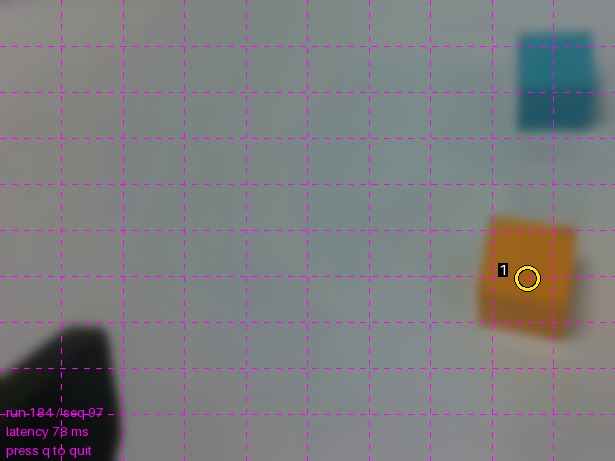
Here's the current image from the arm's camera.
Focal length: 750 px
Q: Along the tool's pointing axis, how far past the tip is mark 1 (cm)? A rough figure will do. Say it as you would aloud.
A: Twenty centimetres
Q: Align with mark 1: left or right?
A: Right
